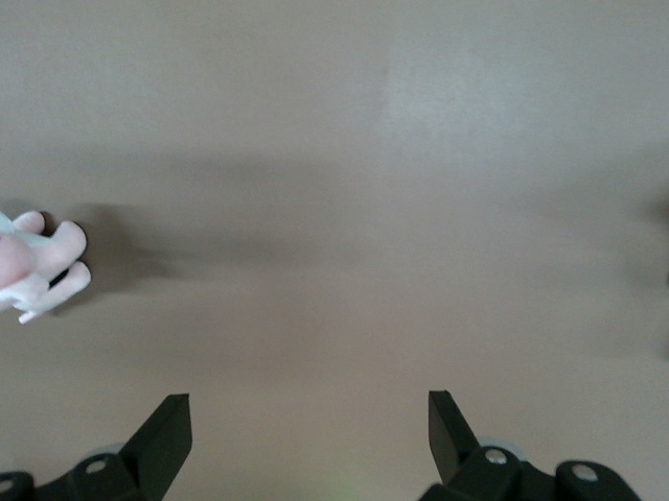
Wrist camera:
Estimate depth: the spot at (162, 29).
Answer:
I'd estimate 45.0 centimeters.
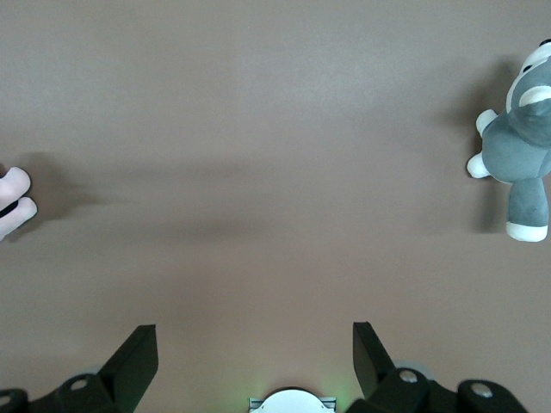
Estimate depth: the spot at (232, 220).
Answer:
I'd estimate 59.7 centimeters.
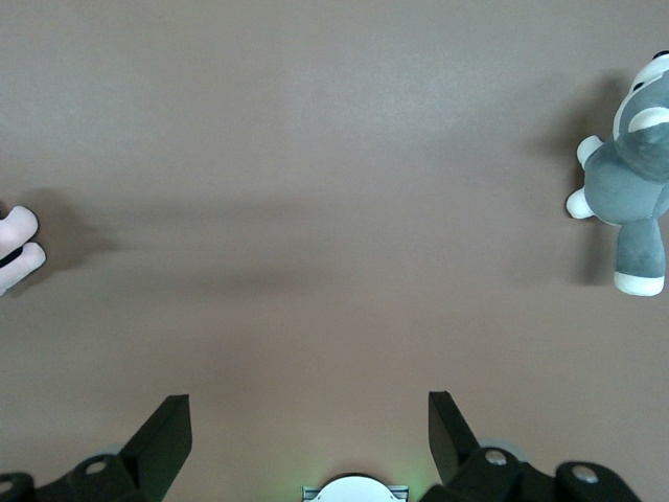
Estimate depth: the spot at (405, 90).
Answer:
I'd estimate 53.3 centimeters.
